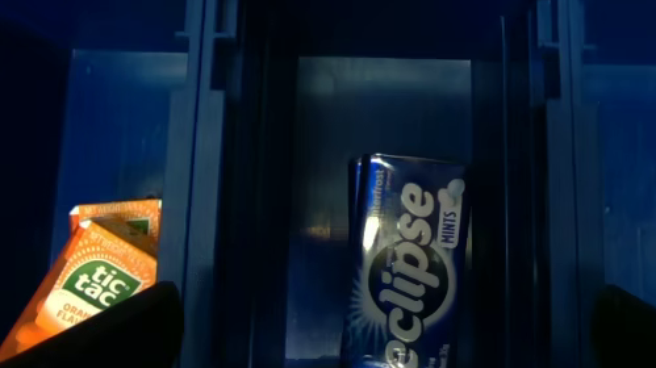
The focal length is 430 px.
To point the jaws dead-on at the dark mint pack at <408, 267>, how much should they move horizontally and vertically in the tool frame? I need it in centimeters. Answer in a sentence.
It's 0.4 centimeters to the right and 2.8 centimeters down in the gripper's frame.
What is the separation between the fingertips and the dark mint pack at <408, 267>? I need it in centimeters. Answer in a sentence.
Measured from the fingertips, the dark mint pack at <408, 267> is 4.6 centimeters away.
